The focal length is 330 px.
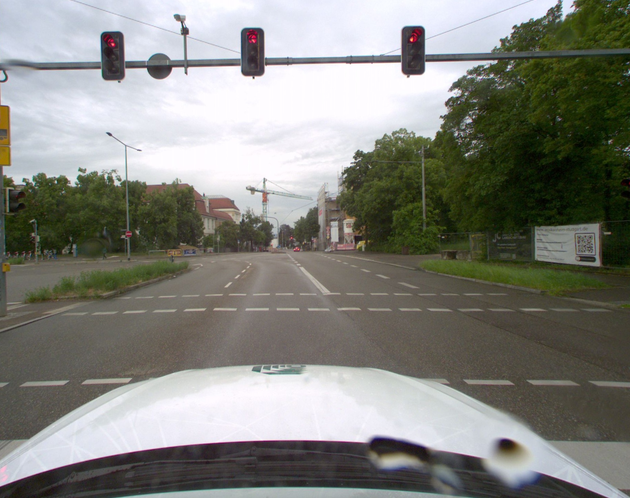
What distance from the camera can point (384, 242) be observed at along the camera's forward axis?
44.0 meters

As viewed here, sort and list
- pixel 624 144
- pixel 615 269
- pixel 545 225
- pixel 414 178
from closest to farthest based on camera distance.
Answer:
pixel 624 144, pixel 615 269, pixel 545 225, pixel 414 178

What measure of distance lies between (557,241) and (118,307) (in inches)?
731

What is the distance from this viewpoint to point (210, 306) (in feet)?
25.4

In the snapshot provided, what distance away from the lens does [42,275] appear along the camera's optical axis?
18303mm

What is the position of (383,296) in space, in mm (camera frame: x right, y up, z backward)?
(1822, -1274, -9418)

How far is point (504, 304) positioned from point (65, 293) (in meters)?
12.2

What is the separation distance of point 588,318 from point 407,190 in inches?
1262

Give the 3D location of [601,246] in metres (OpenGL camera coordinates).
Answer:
(11.32, 0.11, -14.82)

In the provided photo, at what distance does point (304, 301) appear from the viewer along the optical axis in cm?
854

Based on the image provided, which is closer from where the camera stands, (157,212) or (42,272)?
(42,272)

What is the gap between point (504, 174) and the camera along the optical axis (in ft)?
61.2

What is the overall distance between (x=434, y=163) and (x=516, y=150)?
840 inches

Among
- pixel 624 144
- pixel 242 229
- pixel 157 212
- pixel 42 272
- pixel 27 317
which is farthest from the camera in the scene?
pixel 242 229

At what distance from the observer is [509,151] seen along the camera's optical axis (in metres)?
19.2

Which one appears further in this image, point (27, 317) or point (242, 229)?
point (242, 229)

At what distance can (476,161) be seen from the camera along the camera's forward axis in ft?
64.6

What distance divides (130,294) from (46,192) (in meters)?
50.1

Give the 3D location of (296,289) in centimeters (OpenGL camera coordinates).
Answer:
(-66, -130, -1076)

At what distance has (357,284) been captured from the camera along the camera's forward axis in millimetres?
12175

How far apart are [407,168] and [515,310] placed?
3416cm

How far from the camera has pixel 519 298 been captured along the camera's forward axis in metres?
9.59
